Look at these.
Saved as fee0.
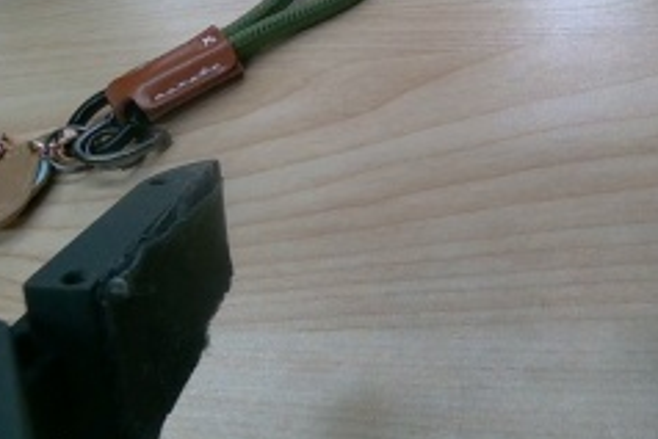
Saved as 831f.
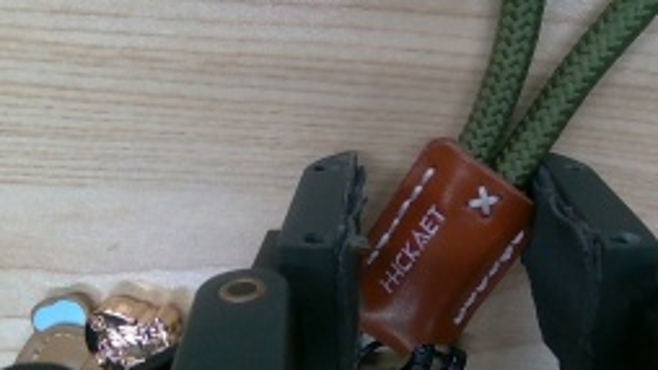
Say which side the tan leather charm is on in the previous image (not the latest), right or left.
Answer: Left.
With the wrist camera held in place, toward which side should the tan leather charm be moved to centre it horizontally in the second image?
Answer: Left.
